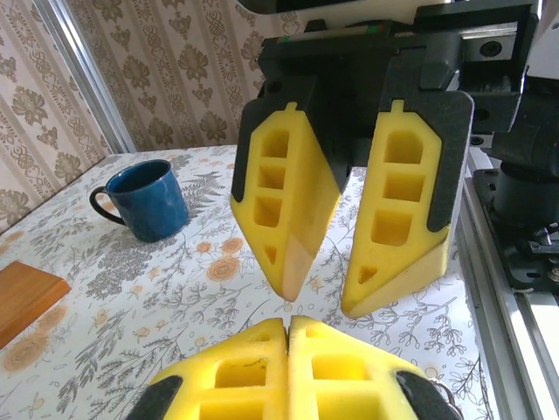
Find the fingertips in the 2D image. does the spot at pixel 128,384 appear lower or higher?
The spot at pixel 128,384 is lower in the 2D image.
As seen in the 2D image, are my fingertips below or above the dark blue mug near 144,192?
In the 2D image, the fingertips are below the dark blue mug near 144,192.
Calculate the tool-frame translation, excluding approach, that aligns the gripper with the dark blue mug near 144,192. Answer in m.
It's 0.175 metres to the left and 0.092 metres down in the gripper's frame.
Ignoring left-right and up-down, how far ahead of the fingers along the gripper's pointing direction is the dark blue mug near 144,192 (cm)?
Estimated 32.0 centimetres.
